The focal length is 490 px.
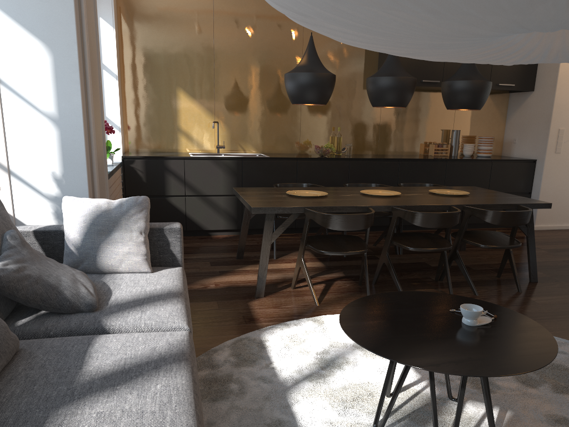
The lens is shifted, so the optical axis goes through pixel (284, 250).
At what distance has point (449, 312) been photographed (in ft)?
7.13

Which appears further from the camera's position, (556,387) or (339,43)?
(339,43)

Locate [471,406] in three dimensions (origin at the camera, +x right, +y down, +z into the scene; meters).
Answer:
(0.87, 0.72, 2.28)

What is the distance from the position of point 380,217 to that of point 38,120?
9.99 ft

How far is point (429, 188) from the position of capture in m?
4.78

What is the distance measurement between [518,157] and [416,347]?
18.7 feet

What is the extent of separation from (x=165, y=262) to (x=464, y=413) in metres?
1.83

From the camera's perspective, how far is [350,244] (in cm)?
368

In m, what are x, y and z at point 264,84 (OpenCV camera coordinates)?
(-0.24, -2.02, 5.97)

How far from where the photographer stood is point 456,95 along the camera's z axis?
13.5ft

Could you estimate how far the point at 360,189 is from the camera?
461cm

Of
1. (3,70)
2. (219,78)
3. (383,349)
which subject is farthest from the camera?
(219,78)

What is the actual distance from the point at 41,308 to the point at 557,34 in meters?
2.05

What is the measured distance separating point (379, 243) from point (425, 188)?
89cm

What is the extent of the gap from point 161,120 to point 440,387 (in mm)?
4604

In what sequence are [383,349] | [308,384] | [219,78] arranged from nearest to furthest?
[383,349] → [308,384] → [219,78]

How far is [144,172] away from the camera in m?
5.24

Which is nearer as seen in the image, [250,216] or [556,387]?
[556,387]

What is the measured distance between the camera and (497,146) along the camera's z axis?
6882 millimetres

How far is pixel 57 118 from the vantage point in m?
3.00

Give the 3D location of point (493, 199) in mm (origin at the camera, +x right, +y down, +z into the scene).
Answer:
(1778, -434, 4176)

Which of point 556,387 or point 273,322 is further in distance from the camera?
point 273,322

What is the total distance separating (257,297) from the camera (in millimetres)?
3660
